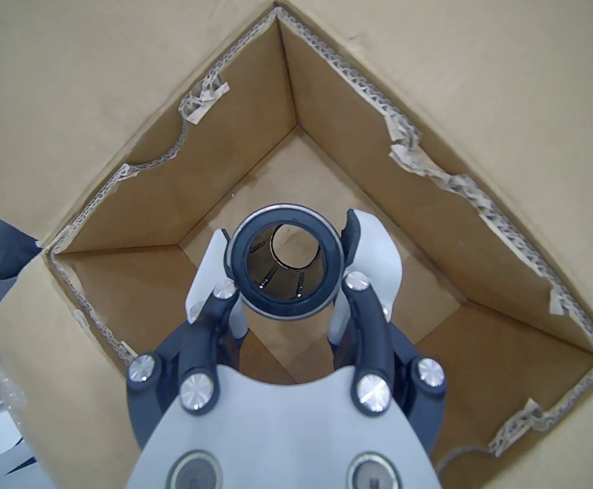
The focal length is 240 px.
Q: The box floor at [305, 178] — depth?
A: 7.5 inches B: 11.0 inches
A: B: 11.0 inches
Q: How far back from the lens is the point at [503, 261]?
A: 8.5 inches B: 13.2 inches C: 5.5 inches D: 20.4 inches
A: C: 5.5 inches
Q: Find which of the point at [170, 205] and the point at [96, 191] lies farther from the camera.
A: the point at [170, 205] B: the point at [96, 191]
A: A: the point at [170, 205]
Q: The point at [505, 411] farther than the point at [99, 34] by?
A: 0.9 inches B: 0.6 inches C: 1.3 inches
A: C: 1.3 inches
Q: Depth estimate for the point at [486, 197], please.
A: 4.7 inches B: 7.8 inches
A: A: 4.7 inches
